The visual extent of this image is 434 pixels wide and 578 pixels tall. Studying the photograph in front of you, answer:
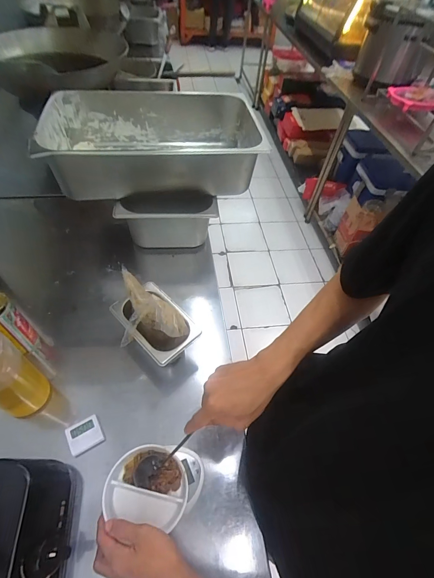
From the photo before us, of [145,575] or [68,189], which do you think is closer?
[145,575]

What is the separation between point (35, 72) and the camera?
91.0 centimetres

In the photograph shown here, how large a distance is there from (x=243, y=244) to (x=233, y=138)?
1247mm

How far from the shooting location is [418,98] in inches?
56.14

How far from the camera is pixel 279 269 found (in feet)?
7.138

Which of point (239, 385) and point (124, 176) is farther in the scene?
point (124, 176)

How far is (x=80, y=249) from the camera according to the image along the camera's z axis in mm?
920

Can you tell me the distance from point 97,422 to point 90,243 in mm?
549

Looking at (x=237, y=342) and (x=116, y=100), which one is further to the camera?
(x=237, y=342)

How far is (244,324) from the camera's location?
2065 millimetres

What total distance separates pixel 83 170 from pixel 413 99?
5.175 ft

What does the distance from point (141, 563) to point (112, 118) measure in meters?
1.010

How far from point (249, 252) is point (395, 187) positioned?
97.0 centimetres

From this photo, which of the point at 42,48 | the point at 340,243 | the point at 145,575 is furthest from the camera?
the point at 340,243

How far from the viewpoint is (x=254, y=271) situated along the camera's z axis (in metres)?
2.019

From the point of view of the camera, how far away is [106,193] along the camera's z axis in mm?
725

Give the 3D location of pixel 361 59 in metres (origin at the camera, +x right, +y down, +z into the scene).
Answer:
(0.834, -1.321, 1.715)

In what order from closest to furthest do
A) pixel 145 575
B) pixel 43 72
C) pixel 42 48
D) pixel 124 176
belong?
pixel 145 575 → pixel 124 176 → pixel 43 72 → pixel 42 48

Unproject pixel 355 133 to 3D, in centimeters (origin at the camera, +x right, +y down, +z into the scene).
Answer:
(108.1, -121.4, 232.3)

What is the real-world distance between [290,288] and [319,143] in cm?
142.6

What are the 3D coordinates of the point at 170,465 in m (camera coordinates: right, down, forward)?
(-0.077, 0.294, 0.496)

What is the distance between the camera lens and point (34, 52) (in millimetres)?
1283

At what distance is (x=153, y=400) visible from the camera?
634 millimetres
